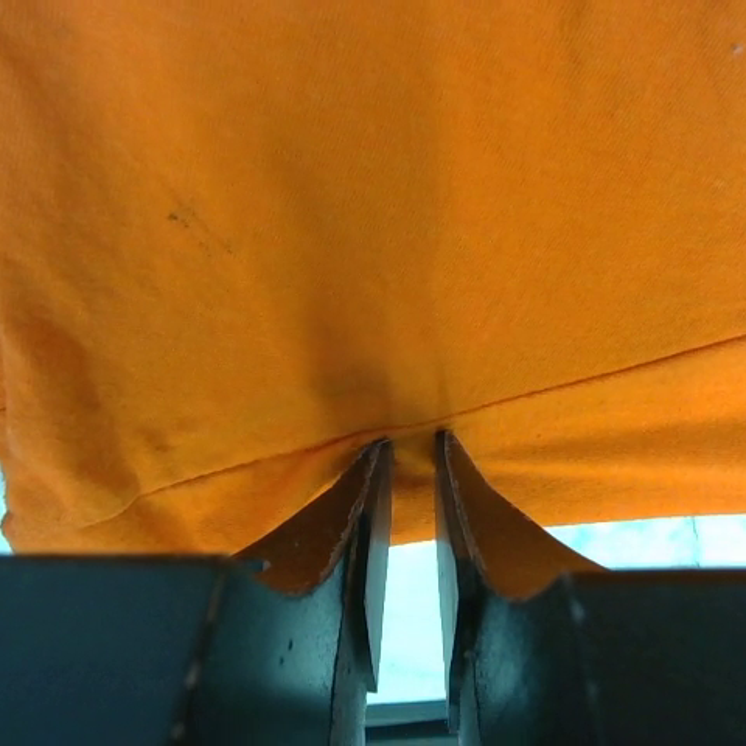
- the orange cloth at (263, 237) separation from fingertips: 0.061 metres
